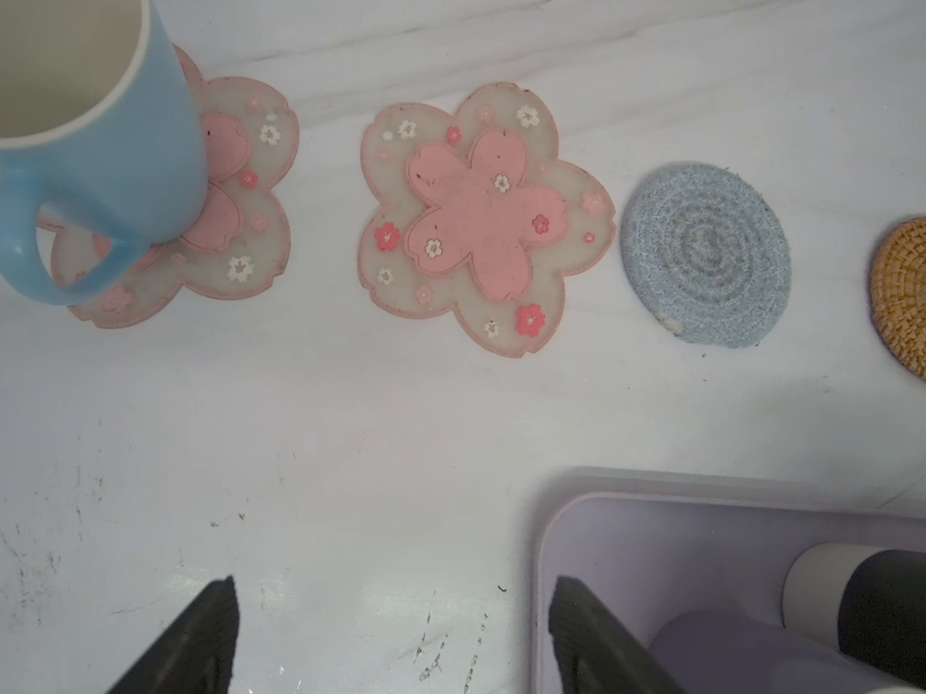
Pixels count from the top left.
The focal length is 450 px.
For the purple-grey mug located at (768, 670) versus the pink flower coaster located at (248, 240) in the camera frame, the vertical direction is down.
In image terms, the vertical direction the purple-grey mug located at (768, 670) must move to reach the light blue mug located at (60, 137) is up.
the depth move for the light blue mug located at (60, 137) to reach the pink flower coaster located at (248, 240), relative to the camera, is farther
The gripper lines up with the light blue mug located at (60, 137) by moving to the left.
The sideways direction that takes the gripper away from the pink flower coaster located at (248, 240) is right.
